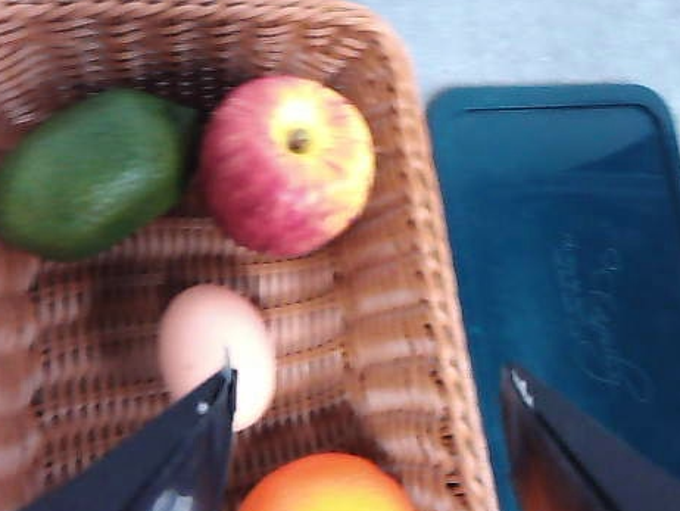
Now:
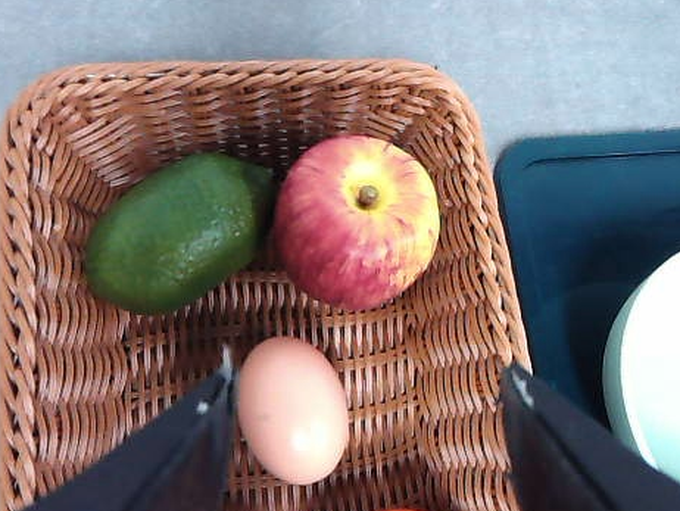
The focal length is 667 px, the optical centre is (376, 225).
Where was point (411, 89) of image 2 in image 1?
[343, 29]
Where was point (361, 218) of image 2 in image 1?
[292, 162]
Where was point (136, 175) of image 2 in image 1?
[42, 112]
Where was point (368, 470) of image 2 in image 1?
[295, 416]
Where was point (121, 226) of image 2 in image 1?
[29, 164]
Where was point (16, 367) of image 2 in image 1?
out of view
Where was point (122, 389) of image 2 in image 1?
[32, 341]
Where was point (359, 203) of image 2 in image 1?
[290, 146]
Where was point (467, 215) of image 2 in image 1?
[397, 162]
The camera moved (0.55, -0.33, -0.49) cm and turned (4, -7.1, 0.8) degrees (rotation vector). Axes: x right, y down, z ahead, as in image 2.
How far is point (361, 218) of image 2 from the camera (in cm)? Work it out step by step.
Match in image 1: (292, 162)
Lens distortion: small
Without the rotation = (292, 162) rotated by (-4, 7.1, -0.8) degrees = (375, 210)
Shift in x = 375 - 361 = 14 px
Pixels from centre = 375 - 376 = -1 px
Depth = (focal length * move right - pixels from centre * move ahead) / shift = (667 * 0.55 - (-1) * (-0.49)) / 14 = (366.85 - 0.49) / 14 = 366.36 / 14 = 26.2 cm
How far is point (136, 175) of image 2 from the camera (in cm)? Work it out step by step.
Match in image 1: (42, 112)
Lens distortion: small
Without the rotation = (42, 112) rotated by (-4, 7.1, -0.8) degrees = (141, 168)
Shift in y = 168 - 175 = -7 px, too small to triangulate
Depth by eye ≈ 31.6 cm
